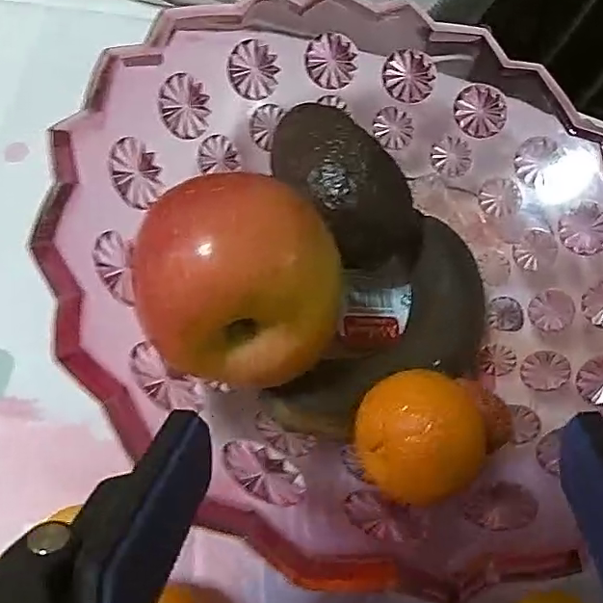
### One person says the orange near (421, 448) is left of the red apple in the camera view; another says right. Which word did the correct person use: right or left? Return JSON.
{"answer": "right"}

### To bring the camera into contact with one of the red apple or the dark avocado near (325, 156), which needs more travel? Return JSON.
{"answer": "the dark avocado"}

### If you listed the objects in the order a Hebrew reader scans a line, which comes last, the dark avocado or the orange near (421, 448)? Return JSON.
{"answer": "the dark avocado"}

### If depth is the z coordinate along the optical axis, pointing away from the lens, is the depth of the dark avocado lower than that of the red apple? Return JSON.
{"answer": "no"}

